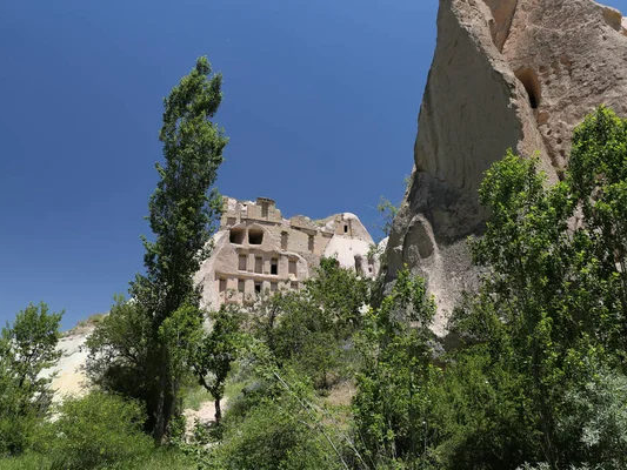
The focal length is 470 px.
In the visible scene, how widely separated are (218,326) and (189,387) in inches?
113

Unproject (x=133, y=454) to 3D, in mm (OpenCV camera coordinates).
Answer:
(-4427, 5396, 11623)

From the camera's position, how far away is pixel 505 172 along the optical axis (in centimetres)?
678

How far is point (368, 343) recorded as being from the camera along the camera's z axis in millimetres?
6530

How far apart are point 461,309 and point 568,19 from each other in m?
8.64

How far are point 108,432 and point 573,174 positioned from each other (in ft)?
36.9

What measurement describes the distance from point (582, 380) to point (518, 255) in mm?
1731

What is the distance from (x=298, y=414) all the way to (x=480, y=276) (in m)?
5.40

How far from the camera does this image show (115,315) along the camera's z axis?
63.2ft

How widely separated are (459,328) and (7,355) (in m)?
15.5

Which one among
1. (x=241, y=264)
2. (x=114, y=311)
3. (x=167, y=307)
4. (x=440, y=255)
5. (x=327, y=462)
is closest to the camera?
(x=327, y=462)

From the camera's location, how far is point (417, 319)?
6.70 meters

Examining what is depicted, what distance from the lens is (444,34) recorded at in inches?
553

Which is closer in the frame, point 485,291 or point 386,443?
point 386,443

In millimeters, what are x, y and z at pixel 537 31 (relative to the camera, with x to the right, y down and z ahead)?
(6212, -5673, 13189)

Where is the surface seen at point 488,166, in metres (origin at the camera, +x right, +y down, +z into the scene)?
(4.24, -1.67, 11.49)

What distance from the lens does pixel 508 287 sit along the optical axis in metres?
8.05

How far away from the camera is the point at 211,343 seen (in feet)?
53.3

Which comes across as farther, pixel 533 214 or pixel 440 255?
pixel 440 255

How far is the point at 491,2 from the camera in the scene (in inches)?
570

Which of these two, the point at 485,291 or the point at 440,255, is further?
the point at 440,255

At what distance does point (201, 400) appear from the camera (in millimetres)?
21510

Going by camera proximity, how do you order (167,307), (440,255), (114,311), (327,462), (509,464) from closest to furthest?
(327,462), (509,464), (440,255), (167,307), (114,311)
